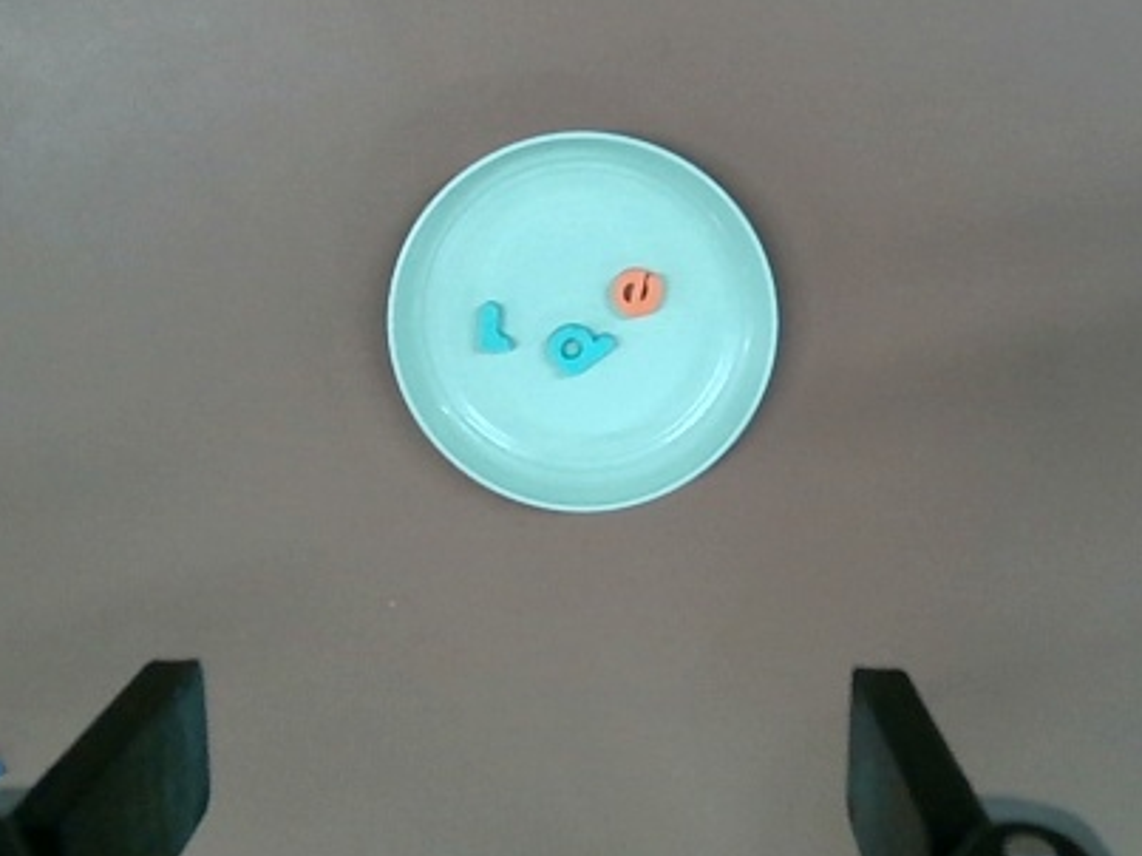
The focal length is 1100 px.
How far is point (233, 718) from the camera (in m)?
0.63
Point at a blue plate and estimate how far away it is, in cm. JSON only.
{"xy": [582, 386], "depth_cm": 58.9}
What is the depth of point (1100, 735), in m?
0.64
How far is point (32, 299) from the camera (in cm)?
57.9
